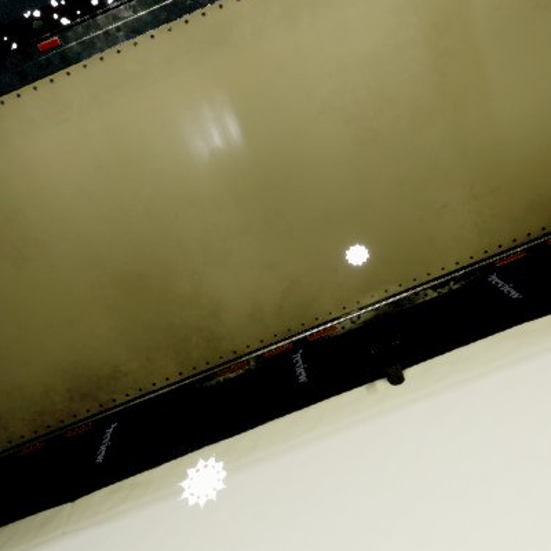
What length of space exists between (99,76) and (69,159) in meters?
0.60

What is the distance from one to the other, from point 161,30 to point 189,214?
4.09ft

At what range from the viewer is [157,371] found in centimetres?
372

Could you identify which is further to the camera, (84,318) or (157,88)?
(84,318)

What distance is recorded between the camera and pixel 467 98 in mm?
3022

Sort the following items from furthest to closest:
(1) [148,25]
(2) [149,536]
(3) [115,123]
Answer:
(2) [149,536], (3) [115,123], (1) [148,25]

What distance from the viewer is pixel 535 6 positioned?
2.80 meters

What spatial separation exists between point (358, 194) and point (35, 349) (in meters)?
2.78

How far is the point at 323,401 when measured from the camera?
14.6 feet

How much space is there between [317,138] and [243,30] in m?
0.88

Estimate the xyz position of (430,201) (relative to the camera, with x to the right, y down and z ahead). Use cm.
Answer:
(117, -57, 333)

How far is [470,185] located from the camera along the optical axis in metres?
3.31

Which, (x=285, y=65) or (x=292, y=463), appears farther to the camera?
(x=292, y=463)

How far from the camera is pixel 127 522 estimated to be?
4180mm

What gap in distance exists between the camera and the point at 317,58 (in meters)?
2.79

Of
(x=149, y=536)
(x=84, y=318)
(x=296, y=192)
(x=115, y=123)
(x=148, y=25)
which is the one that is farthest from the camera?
(x=149, y=536)

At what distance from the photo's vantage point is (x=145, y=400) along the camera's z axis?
149 inches

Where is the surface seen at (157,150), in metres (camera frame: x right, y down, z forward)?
(-0.82, -0.87, 2.94)

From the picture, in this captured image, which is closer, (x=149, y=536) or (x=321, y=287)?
(x=321, y=287)

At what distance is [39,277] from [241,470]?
241 cm

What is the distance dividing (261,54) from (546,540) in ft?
11.3

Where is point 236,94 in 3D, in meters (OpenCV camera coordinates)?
(-0.27, -1.23, 2.84)

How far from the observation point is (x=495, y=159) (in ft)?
10.6
